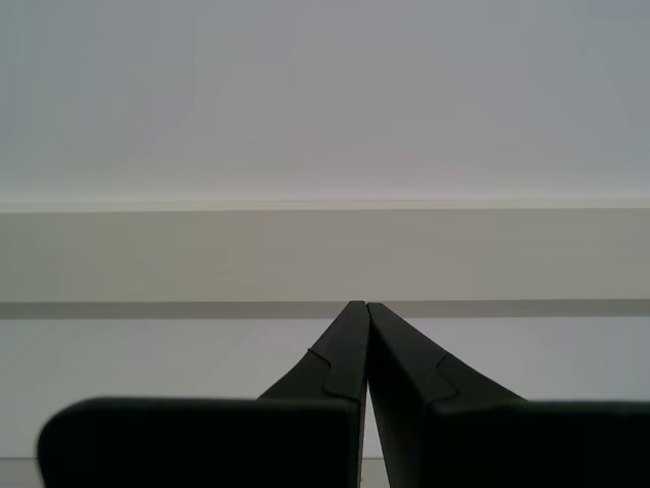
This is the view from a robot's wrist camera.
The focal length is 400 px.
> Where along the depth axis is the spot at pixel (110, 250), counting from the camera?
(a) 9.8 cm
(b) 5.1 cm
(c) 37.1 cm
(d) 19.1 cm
(c) 37.1 cm
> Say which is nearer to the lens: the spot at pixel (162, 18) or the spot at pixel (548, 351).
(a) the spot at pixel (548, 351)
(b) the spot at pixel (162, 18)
(b) the spot at pixel (162, 18)
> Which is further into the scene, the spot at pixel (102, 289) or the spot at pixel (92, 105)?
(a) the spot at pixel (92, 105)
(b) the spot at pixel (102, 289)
(b) the spot at pixel (102, 289)
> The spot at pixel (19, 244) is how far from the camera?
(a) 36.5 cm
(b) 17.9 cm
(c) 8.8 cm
(a) 36.5 cm
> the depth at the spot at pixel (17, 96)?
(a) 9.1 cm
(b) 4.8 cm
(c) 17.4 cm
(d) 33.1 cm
(d) 33.1 cm
